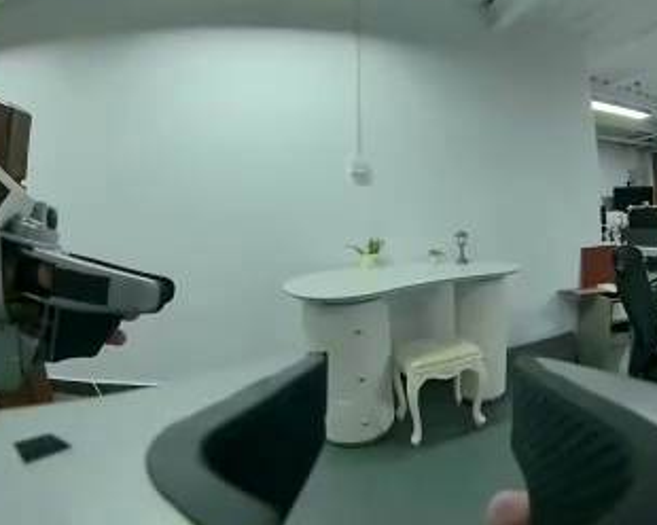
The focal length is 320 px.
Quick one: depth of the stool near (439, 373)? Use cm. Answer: Maybe 137.6cm.
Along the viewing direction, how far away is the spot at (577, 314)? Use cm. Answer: The spot at (577, 314) sits about 207.4cm away.
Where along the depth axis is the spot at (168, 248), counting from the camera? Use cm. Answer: About 186.2cm.
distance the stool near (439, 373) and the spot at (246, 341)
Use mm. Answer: The distance is about 1128mm.
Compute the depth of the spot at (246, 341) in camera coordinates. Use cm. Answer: Roughly 196.5cm.
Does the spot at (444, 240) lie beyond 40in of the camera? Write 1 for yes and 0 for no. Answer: 1
